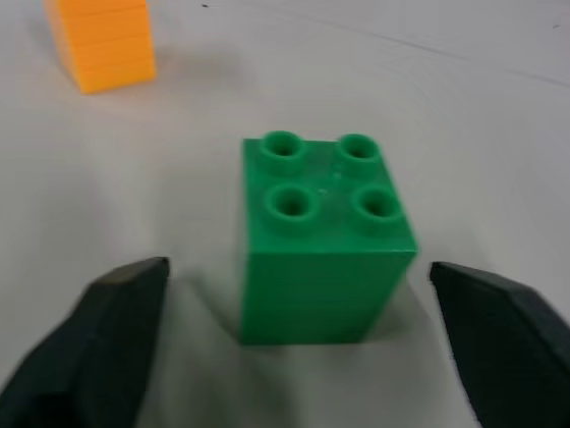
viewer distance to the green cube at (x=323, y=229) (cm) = 8
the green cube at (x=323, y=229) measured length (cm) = 5
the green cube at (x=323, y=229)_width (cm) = 3
